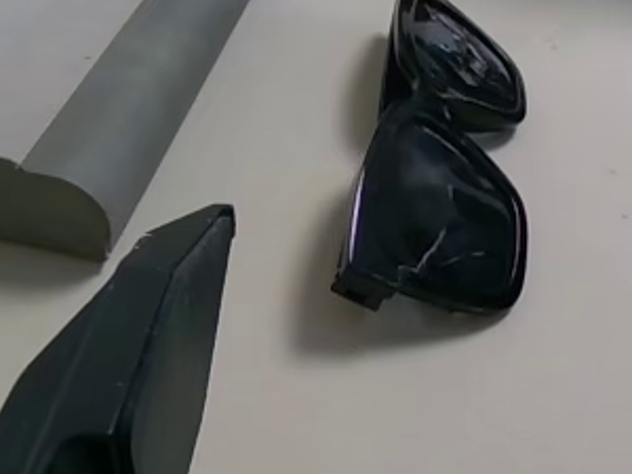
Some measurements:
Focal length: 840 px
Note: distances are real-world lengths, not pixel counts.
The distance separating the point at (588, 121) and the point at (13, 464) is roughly 261 mm.
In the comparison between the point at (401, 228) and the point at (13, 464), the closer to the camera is the point at (13, 464).
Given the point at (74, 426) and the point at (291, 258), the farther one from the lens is the point at (291, 258).
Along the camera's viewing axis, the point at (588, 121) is 297 mm out.
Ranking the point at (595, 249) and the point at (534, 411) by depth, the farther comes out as the point at (595, 249).
